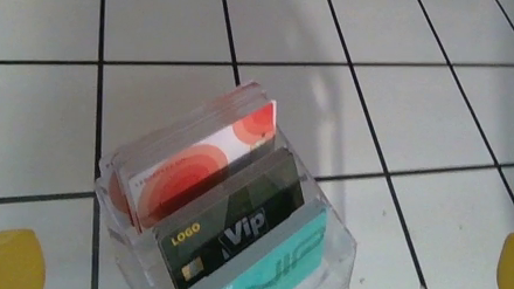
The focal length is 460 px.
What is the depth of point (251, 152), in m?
0.26
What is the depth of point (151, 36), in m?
0.36
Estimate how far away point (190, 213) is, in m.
0.22
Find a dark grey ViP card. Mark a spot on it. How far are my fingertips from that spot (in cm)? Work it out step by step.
Where the fingertips would meet: at (269, 255), depth ≈ 9.4 cm
Dark grey ViP card: at (261, 195), depth ≈ 24.7 cm
Ahead = object depth - fingertip depth = 24.7 - 9.4 = 15.3 cm
Right of the fingertips ≈ -0.2 cm
Down from the fingertips ≈ 2.4 cm
Distance = √(ahead² + right² + down²) = √(15.3² + (-0.2)² + 2.4²) = 15.5 cm
